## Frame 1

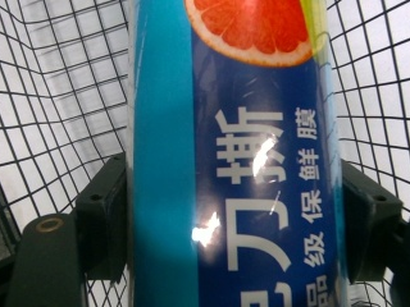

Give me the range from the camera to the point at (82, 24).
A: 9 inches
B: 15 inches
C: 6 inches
C
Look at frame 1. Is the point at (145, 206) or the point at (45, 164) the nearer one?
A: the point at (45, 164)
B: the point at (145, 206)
B
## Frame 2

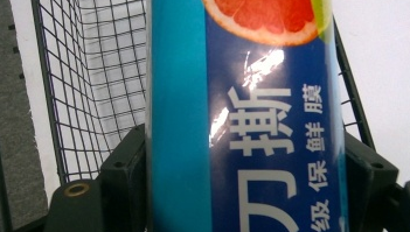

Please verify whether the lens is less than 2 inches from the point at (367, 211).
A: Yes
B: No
B
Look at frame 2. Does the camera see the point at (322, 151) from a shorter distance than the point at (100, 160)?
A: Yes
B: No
A
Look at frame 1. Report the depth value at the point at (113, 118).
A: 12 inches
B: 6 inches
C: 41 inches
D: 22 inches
B
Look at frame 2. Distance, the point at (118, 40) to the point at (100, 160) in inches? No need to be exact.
4 inches
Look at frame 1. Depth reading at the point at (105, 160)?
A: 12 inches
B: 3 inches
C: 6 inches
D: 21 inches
C
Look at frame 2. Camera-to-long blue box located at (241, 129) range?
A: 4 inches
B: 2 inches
B
